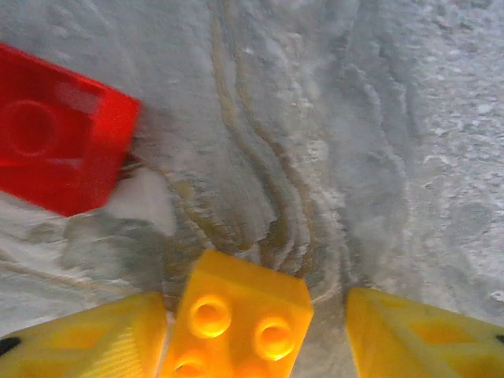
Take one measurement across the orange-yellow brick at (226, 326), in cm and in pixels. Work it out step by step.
Physical size ≈ 3.1 cm
Opposite edges: (178, 310), (298, 351)
Size in the image = √((298 - 178)² + (351 - 310)²) = 127 px
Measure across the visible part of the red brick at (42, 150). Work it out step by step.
Physical size ≈ 3.1 cm
Opposite edges: (23, 199), (74, 73)
Size in the image = √((74 - 23)² + (199 - 73)²) = 136 px
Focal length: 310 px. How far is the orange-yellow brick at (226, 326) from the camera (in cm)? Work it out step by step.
Depth = focal length · physical size / size in the image = 310 · 3.1 / 127 = 7.6 cm
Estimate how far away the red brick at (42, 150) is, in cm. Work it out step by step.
Depth = focal length · physical size / size in the image = 310 · 3.1 / 136 = 7.1 cm
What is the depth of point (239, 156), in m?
0.090
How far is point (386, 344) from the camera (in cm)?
6.8
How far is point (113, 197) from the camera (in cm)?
9.3
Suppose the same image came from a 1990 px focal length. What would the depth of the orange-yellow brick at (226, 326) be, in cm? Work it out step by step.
Depth = focal length · physical size / size in the image = 1990 · 3.1 / 127 = 48.6 cm
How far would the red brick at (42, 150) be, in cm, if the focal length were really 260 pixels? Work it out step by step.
Depth = focal length · physical size / size in the image = 260 · 3.1 / 136 = 5.9 cm
